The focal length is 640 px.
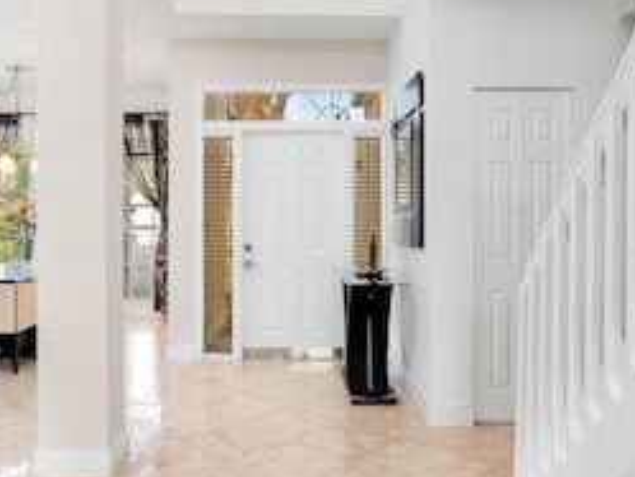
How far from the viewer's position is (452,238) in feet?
12.2

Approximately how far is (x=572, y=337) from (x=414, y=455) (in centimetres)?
140

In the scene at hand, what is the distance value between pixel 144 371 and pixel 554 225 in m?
3.61

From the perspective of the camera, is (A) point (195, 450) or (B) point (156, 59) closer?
(A) point (195, 450)

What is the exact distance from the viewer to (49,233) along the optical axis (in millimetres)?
2894

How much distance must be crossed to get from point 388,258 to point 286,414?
1.68 meters

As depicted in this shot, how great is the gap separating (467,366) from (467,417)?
0.29 metres

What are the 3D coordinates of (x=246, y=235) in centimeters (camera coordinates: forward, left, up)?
(532, 61, 3)

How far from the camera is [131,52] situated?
217 inches

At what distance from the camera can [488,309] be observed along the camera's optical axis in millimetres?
3798

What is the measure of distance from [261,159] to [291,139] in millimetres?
309

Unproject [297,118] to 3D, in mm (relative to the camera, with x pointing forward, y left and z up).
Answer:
(5310, 183, 1020)

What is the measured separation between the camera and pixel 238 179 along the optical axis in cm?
527

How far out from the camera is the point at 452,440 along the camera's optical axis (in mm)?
3514

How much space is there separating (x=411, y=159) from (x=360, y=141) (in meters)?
1.21

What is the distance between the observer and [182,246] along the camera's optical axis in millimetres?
5261

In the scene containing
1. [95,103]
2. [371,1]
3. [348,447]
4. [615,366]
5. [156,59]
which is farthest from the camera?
[156,59]

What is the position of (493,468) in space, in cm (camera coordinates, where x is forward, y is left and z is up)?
(312, -84, -110)

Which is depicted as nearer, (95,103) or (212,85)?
(95,103)

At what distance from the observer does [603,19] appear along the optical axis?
3.68m

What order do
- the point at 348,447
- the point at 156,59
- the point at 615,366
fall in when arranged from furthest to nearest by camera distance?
the point at 156,59 > the point at 348,447 > the point at 615,366

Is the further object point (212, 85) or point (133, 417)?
point (212, 85)

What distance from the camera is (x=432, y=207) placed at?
3741mm
